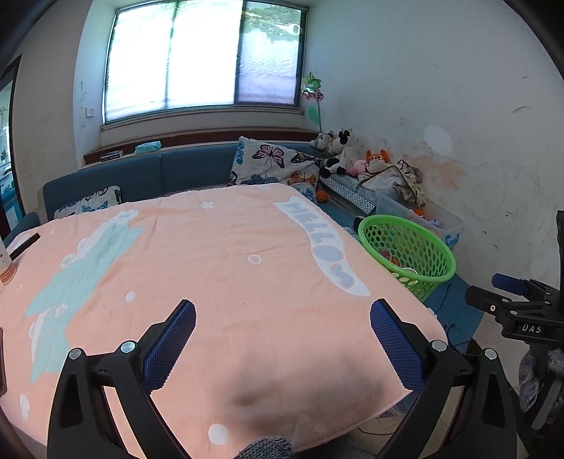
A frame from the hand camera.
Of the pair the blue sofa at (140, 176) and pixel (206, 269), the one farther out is the blue sofa at (140, 176).
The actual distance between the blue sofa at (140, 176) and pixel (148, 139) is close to 40.0 centimetres.
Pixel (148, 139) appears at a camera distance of 128.9 centimetres.
